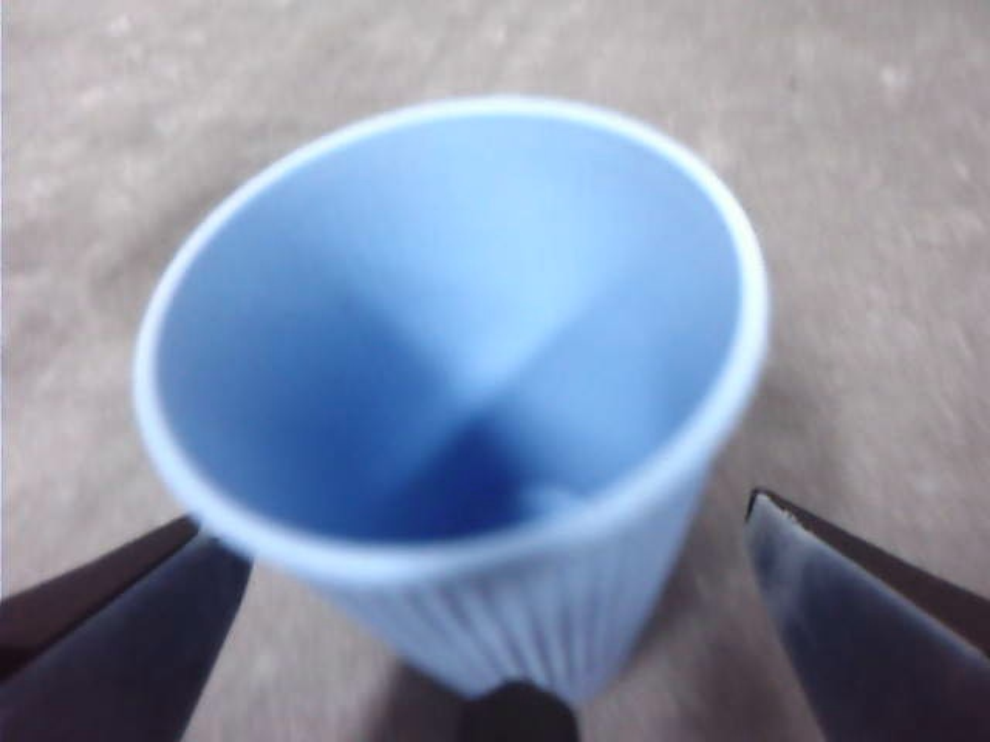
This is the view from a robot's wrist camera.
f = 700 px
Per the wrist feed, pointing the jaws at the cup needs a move up.
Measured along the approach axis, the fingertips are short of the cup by 1.8 centimeters.
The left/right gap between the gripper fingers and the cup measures 1.2 centimeters to the left.
